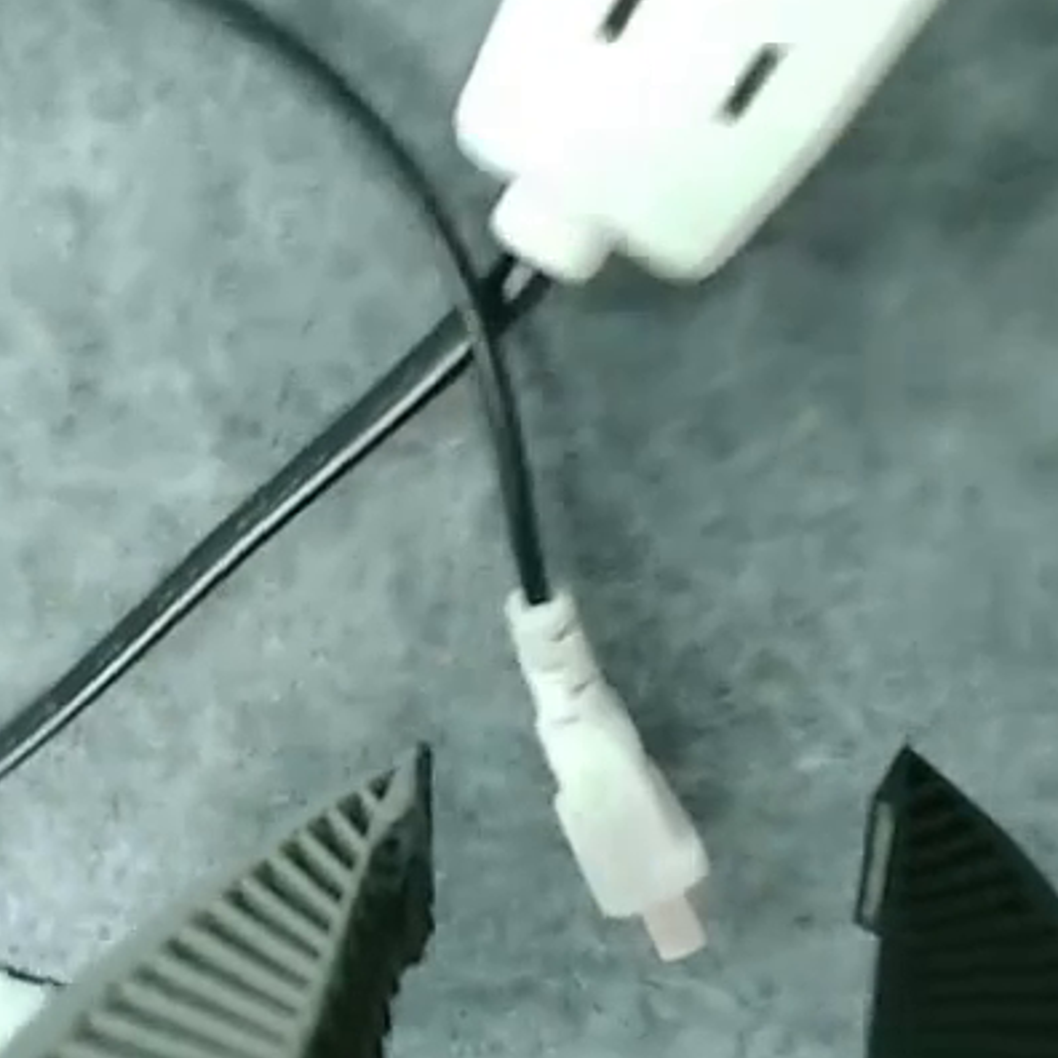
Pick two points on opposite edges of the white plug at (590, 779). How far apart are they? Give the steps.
Physical size: about 1.2 cm
Edges: (555, 797), (646, 751)
Size in pixels = sqrt((646 - 555)^2 + (797 - 751)^2) = 102 px
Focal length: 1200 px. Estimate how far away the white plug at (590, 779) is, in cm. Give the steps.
Depth = focal length * physical size / size in pixels = 1200 * 1.2 / 102 = 14.1 cm
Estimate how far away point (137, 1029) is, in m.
0.085
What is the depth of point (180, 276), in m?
0.127
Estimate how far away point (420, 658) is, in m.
0.152
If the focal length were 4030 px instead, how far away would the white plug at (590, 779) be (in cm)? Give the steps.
Depth = focal length * physical size / size in pixels = 4030 * 1.2 / 102 = 47.4 cm
